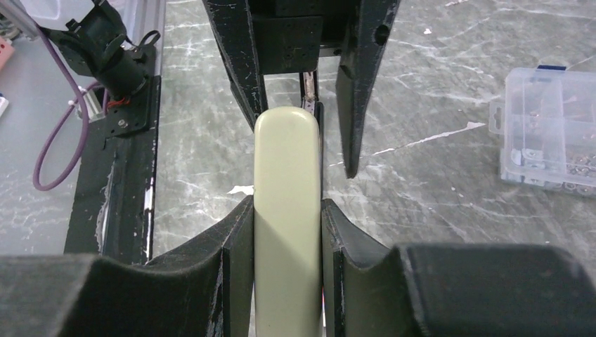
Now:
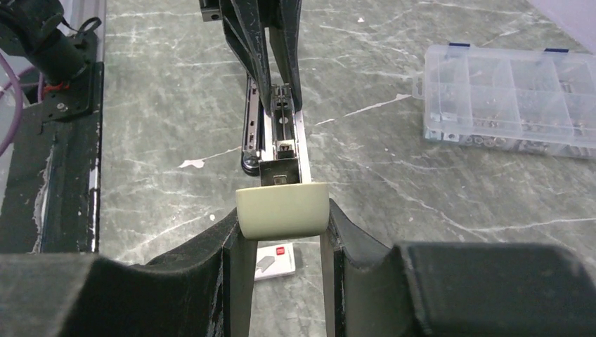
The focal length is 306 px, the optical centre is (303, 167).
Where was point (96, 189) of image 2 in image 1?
[150, 210]
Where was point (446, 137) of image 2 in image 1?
[528, 181]
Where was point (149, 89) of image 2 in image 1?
[202, 106]
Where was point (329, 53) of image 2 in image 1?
[391, 71]
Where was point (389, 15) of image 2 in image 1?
[461, 26]
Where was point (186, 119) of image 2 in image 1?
[237, 141]
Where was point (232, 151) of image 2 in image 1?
hidden
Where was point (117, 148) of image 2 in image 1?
[170, 168]
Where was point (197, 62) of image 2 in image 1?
hidden
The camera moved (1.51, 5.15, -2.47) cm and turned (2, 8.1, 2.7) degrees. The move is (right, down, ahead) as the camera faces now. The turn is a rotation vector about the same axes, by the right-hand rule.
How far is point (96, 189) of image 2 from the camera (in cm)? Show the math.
Same point in image 1: (150, 210)
Lens distortion: small
Without the rotation = (150, 210) rotated by (-2, -8.1, -2.7) degrees = (93, 234)
Shift in y = 234 - 189 = 45 px
Pixels from centre = 234 - 167 = 67 px
Depth = (focal length × move down - pixels from centre × move ahead) / shift = (306 × 5.15 - 67 × (-2.47)) / 45 = (1575.9 - (-165.49)) / 45 = 1741.39 / 45 = 38.7 cm
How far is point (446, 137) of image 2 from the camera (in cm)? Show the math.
Same point in image 1: (528, 181)
Lens distortion: small
Without the rotation = (528, 181) rotated by (-2, -8.1, -2.7) degrees = (468, 181)
Shift in y = 181 - 137 = 44 px
Pixels from centre = 181 - 167 = 14 px
Depth = (focal length × move down - pixels from centre × move ahead) / shift = (306 × 5.15 - 14 × (-2.47)) / 44 = (1575.9 - (-34.58)) / 44 = 1610.48 / 44 = 36.6 cm
